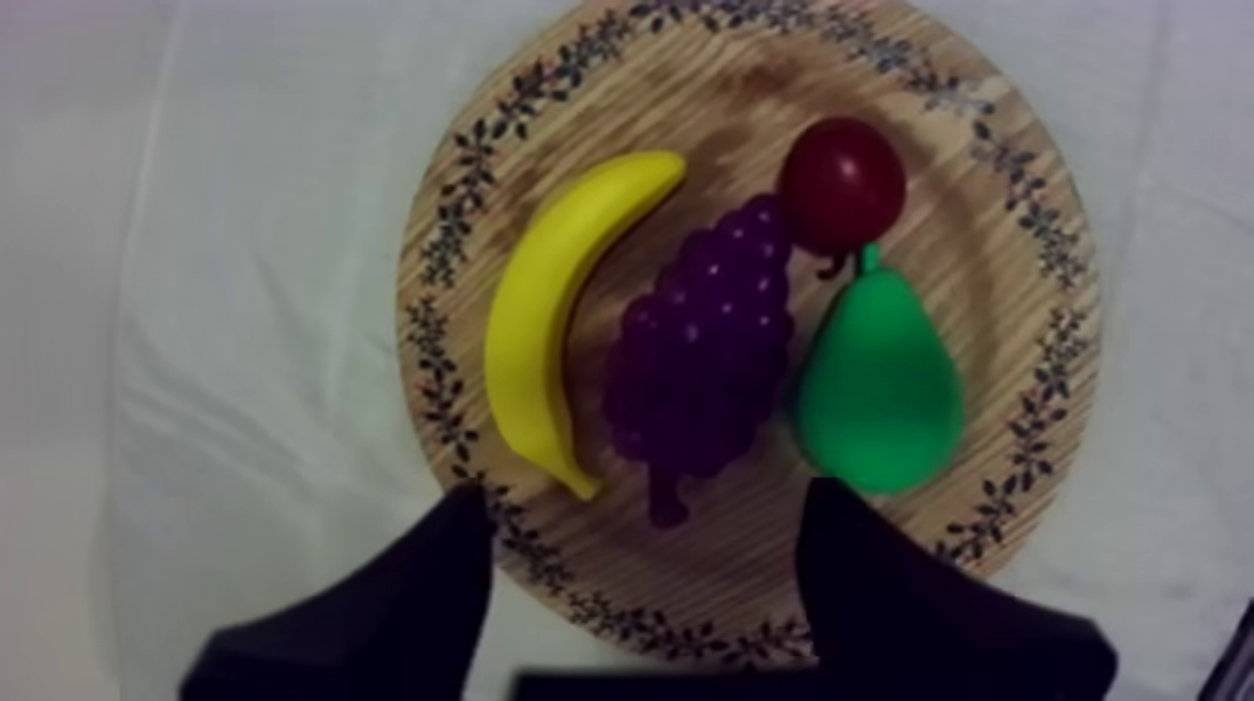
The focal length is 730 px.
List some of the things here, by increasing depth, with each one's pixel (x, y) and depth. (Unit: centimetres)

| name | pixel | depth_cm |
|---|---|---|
| green pear | [879, 407] | 24.6 |
| red cherry | [842, 183] | 25.2 |
| purple grape bunch | [698, 360] | 27.0 |
| round wooden plate | [995, 241] | 27.6 |
| yellow banana | [542, 280] | 29.7 |

